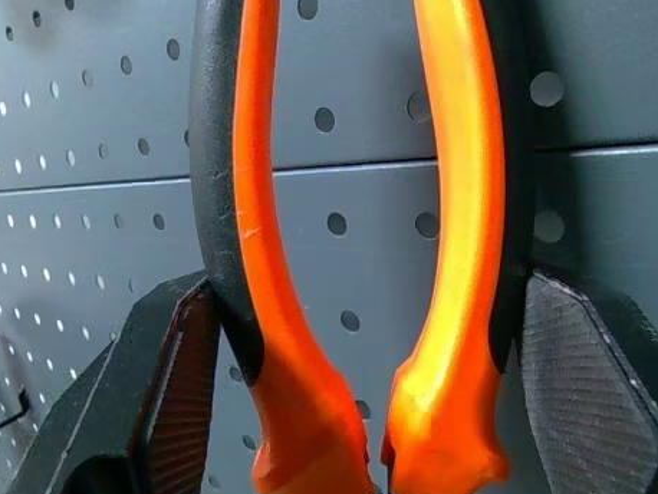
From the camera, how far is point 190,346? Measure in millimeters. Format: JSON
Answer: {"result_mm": 77}
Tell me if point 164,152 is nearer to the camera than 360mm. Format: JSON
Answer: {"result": true}
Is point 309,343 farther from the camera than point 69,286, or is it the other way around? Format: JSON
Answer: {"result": "point 69,286"}
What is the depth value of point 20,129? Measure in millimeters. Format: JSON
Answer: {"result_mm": 223}
